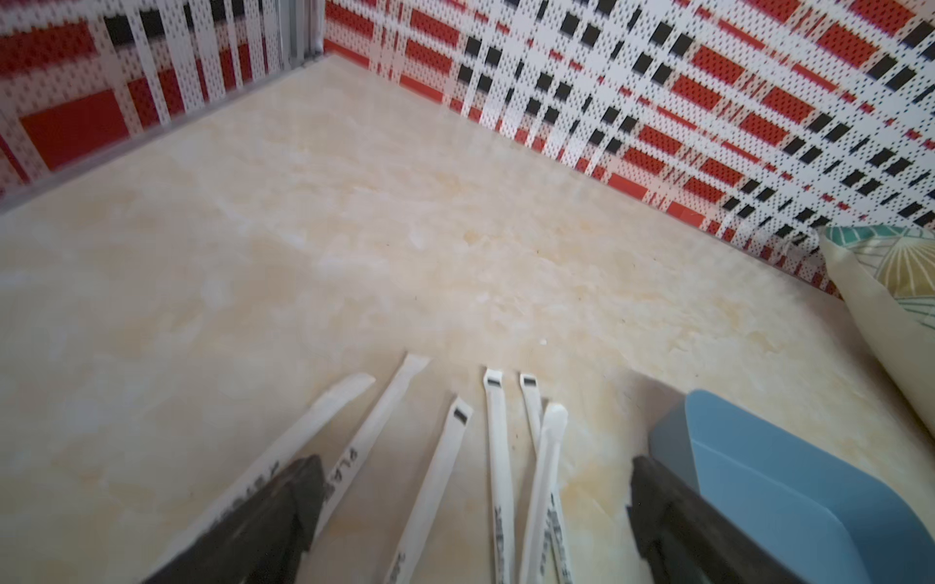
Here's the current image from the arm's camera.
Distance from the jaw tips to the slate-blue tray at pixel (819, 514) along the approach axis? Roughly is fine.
Approximately 8 cm.
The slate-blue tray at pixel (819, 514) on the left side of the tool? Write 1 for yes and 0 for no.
0
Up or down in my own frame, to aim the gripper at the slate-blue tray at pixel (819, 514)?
Down.
